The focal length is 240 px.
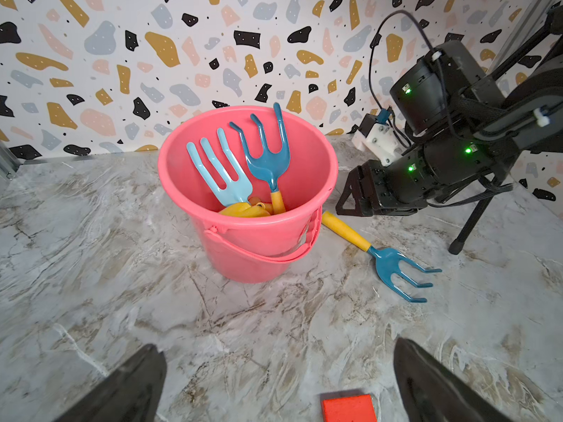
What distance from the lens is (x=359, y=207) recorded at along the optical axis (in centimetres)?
33.5

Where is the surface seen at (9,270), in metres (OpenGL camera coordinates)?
(-0.410, -0.084, -0.349)

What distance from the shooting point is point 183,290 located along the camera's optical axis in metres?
0.355

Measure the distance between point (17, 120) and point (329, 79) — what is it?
0.639m

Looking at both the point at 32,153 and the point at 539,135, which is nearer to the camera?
the point at 539,135

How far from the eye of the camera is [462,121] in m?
0.237

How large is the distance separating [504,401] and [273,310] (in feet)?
1.062

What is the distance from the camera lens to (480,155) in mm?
230

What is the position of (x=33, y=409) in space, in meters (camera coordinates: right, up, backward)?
(-0.281, -0.210, -0.256)

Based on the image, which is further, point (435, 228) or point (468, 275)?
point (435, 228)

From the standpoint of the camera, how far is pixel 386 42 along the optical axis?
54.3 cm

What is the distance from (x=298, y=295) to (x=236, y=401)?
0.150 metres

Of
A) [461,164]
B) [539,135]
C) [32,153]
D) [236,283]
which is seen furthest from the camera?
[32,153]

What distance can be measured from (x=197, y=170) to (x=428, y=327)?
0.405 meters

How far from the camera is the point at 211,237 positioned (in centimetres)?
22.1

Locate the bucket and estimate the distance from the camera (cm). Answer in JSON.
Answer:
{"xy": [248, 251], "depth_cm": 24.6}

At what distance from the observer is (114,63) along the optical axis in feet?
1.437

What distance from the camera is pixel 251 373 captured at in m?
0.296
